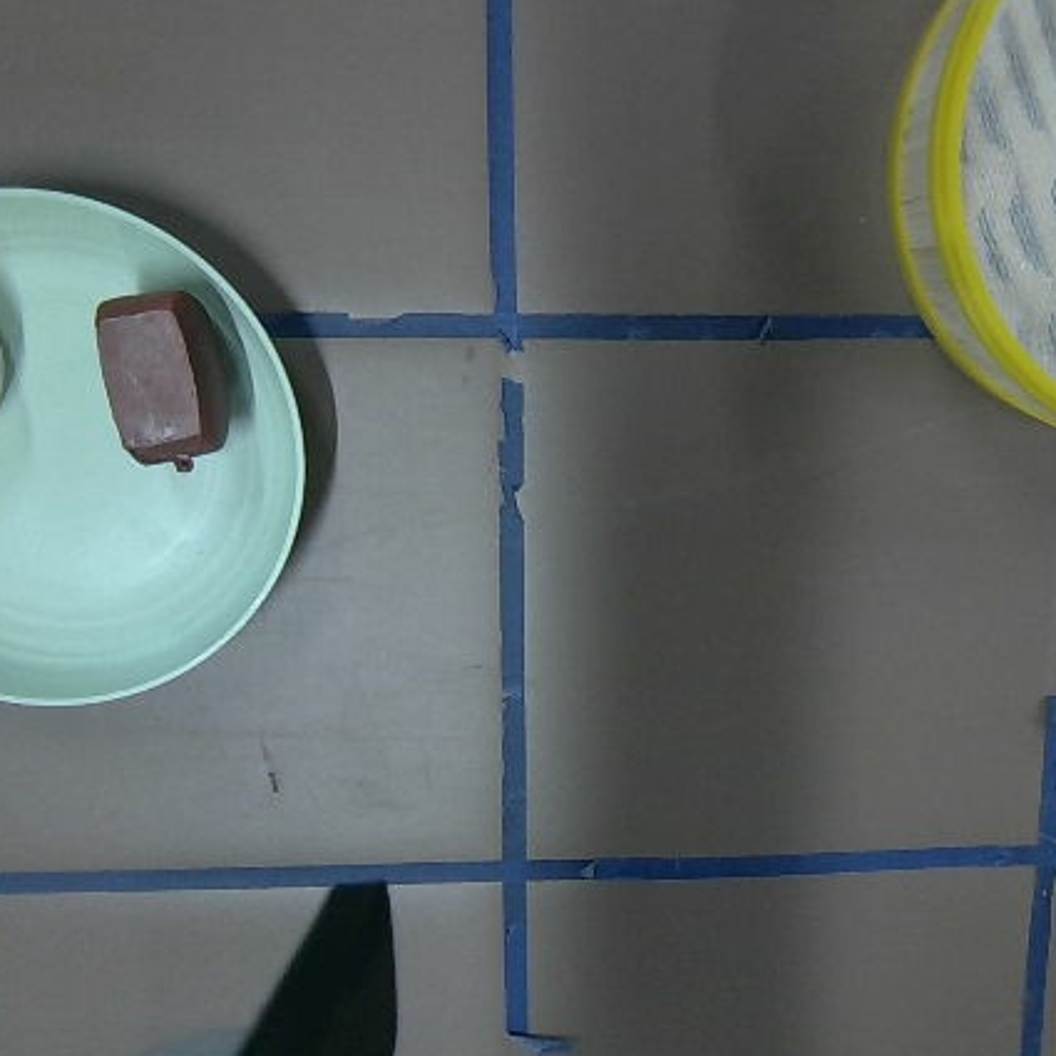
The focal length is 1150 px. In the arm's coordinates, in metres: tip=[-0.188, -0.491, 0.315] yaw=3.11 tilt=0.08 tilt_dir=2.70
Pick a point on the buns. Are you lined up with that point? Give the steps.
Buns: at (160, 376)
Spot straight below the gripper: (622, 519)
Error right in the image ≈ -0.170 m
Error up in the image ≈ 0.066 m
Image right, in the arm's axes = (cos(yaw), sin(yaw)) = (cos(3.11), sin(3.11)) = (-1.000, 0.032)
Image up, in the arm's axes = (-sin(yaw), cos(yaw)) = (-0.032, -1.000)
Move = error right · image right + error up · image up = -0.170 · (-1.000, 0.032) + 0.066 · (-0.032, -1.000) = (0.168, -0.071) m
Goal = tip + move = (-0.188, -0.491) + (0.168, -0.071) = (-0.020, -0.562) m
Length of the move = √(0.168² + (-0.071)²) = 0.182 m
Lined up (within 0.02 m)? 0.182 ≥ 0.02, so no
